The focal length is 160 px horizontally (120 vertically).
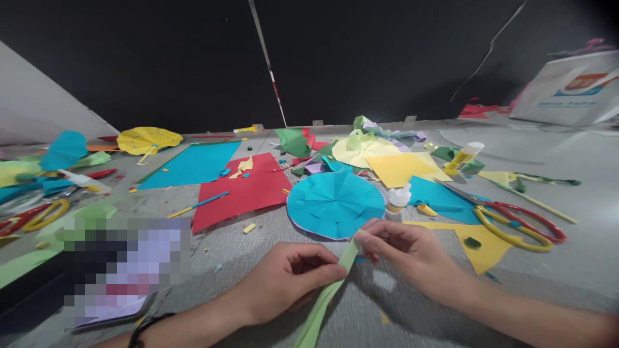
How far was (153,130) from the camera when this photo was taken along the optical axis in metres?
0.62

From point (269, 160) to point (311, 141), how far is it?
6.48 inches

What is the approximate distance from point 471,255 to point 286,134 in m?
0.59

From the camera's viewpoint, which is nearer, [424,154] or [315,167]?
[315,167]

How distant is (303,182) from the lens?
0.36 meters

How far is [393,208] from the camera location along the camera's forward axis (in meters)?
0.29

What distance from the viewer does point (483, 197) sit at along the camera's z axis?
1.071ft

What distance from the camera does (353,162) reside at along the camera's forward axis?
0.45m

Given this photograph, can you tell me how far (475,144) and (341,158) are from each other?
0.973 feet

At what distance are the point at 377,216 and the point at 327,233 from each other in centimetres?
10.4

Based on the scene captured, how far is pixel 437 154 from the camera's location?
0.48m

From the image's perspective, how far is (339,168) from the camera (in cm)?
42.5

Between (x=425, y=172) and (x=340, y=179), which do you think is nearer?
(x=340, y=179)

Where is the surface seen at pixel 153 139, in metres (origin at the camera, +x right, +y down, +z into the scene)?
(-0.679, -0.179, 0.651)

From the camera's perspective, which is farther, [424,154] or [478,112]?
[478,112]

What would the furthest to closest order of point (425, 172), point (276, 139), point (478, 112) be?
point (478, 112) → point (276, 139) → point (425, 172)

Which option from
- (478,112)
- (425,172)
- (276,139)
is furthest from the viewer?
(478,112)

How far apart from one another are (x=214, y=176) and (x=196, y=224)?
0.19 metres

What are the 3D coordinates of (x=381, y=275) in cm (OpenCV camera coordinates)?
(8.8, 19.2, 21.6)

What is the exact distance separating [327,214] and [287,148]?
0.35 metres

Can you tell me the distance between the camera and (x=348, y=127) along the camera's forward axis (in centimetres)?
70.3

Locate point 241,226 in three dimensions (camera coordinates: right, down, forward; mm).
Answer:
(-144, 139, 298)

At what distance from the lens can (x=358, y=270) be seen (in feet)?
0.73
